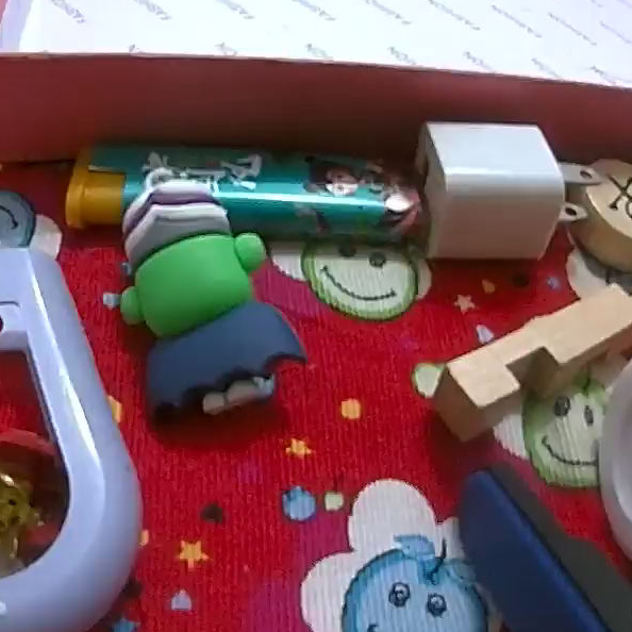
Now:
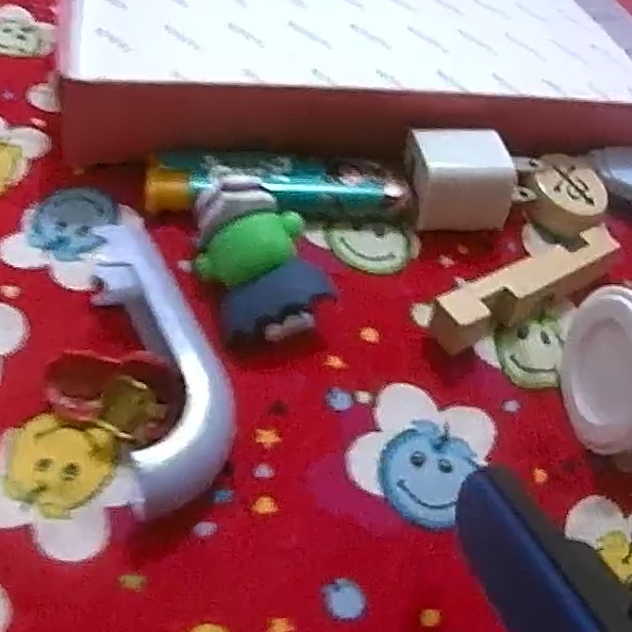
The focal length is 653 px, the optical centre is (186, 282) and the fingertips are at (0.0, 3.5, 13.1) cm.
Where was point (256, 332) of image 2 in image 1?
[189, 405]
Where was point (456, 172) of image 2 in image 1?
[484, 181]
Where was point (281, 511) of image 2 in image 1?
out of view
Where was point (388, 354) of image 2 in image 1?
[374, 439]
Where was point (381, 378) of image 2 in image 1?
[361, 473]
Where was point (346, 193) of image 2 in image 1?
[333, 205]
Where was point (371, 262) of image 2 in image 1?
[363, 302]
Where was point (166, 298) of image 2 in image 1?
[64, 353]
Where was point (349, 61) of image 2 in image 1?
[355, 36]
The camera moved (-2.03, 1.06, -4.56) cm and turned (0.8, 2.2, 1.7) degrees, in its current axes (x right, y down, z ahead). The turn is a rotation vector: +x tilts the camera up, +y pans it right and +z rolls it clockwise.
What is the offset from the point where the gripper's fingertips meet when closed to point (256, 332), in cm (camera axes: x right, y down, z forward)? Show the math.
Match in image 1: (189, 405)
Lens distortion: small
With the camera's turn undone = (189, 405) rotated by (-0.8, -2.2, -1.7) degrees = (168, 415)
Disparity in x = 168 − 256 = -88 px
Pixels from centre = 168 − 186 = -18 px
Depth = (focal length × move right − pixels from centre × move ahead) ÷ disparity = (653 × (-2.03) − (-18) × (-4.56)) ÷ (-88) = (-1325.59 − 82.08) ÷ (-88) = -1407.67 ÷ (-88) = 16.0 cm
Right of the camera = (x − centre x) × depth ÷ focal length = (256 − 186) × 16.0 ÷ 653 = 1.7 cm
Down from the camera = (y − centre y) × depth ÷ focal length = (332 − 282) × 16.0 ÷ 653 = 1.2 cm
Offset = (right, down, depth) − fingertips = (1.7, 1.2, 16.0) − (0.0, 3.5, 13.1) = (1.7, -2.3, 2.9) cm
Between the fingers? no
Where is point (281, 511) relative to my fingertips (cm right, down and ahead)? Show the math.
Match in image 1: out of view, so can't triangulate
Estimated depth ≈ 13.6 cm
Right of the camera ≈ 2.1 cm
Down from the camera ≈ 5.0 cm
Offset = (right, down, depth) − fingertips = (2.1, 5.0, 13.6) − (0.0, 3.5, 13.1) = (2.1, 1.5, 0.5) cm
Between the fingers? maybe
